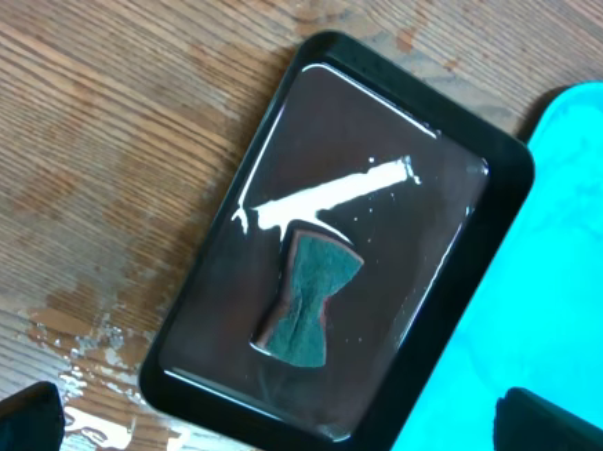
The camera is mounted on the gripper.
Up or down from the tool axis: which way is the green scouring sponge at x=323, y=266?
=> down
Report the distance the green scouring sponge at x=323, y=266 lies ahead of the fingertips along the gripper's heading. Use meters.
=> 0.201
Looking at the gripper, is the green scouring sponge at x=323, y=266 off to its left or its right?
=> right
